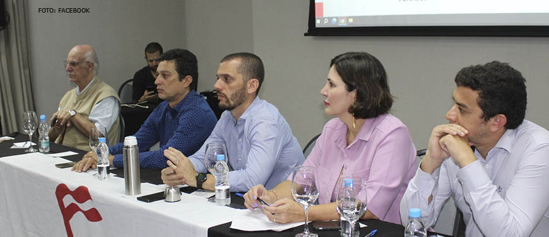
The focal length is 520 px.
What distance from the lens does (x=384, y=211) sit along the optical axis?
72.3 inches

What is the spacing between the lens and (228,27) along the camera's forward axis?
21.5ft

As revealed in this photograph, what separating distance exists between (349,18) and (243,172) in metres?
2.09

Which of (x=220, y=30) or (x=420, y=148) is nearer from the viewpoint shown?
(x=420, y=148)

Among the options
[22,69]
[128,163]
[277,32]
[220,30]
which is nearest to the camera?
[128,163]

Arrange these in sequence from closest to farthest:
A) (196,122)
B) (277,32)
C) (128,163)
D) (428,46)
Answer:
(128,163) < (196,122) < (428,46) < (277,32)

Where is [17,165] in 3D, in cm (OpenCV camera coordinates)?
(-128, 24, 257)

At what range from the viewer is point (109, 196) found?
2.06 meters

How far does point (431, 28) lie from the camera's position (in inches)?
138

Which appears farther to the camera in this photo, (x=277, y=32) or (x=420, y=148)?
(x=277, y=32)

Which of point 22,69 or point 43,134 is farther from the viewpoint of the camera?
point 22,69

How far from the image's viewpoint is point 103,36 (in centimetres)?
623

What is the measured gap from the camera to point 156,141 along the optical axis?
3193mm

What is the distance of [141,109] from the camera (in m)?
5.25

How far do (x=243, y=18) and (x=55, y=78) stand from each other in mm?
2306

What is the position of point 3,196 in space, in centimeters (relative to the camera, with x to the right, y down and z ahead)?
(-140, 40, 267)

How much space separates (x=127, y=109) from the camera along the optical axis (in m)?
5.21

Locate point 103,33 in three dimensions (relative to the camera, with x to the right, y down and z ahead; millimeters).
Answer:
(-2063, -1018, 6227)

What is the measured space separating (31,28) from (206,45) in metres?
2.11

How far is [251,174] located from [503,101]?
106 cm

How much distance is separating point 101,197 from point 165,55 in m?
1.19

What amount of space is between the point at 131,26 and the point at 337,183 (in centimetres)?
505

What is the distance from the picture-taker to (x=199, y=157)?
2627 mm
